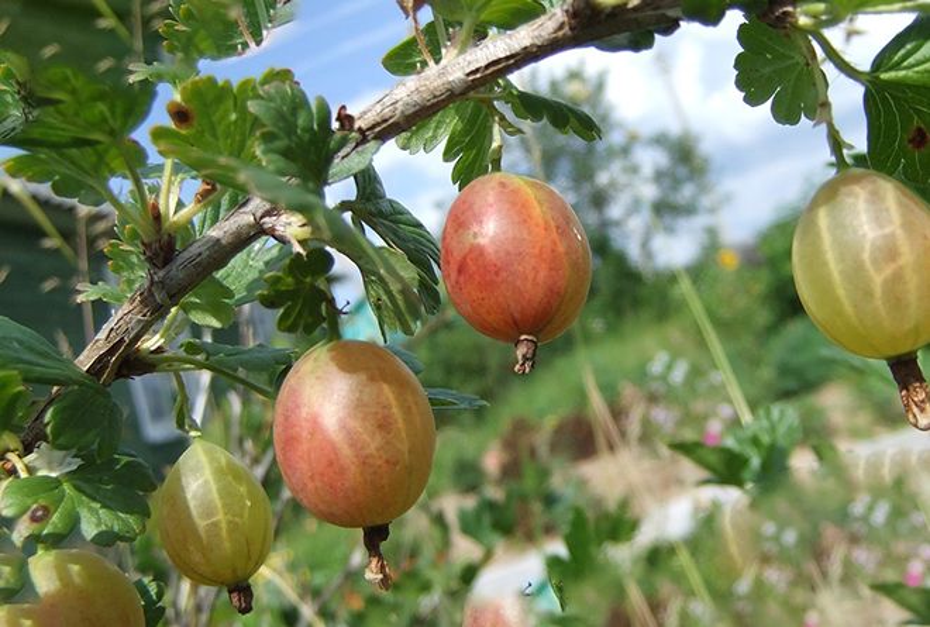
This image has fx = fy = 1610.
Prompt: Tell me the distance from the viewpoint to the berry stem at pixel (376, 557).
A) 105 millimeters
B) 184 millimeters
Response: B

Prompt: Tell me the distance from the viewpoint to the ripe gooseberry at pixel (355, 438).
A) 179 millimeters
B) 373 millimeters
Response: A

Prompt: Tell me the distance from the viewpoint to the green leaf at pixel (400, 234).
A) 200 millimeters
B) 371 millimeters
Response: A

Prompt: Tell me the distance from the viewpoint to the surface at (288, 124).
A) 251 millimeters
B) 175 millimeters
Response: B

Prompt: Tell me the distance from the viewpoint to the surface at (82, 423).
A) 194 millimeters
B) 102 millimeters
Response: A

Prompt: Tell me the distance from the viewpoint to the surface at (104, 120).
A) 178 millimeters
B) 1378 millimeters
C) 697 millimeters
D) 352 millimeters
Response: A

